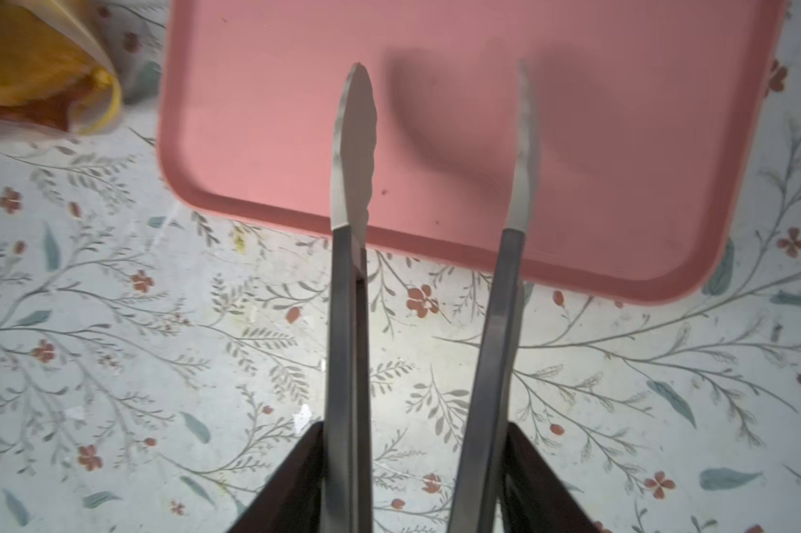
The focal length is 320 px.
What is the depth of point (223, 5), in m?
0.186
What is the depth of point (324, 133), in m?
0.185
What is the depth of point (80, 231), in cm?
20.8
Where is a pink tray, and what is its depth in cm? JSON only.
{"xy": [645, 51], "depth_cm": 16.5}
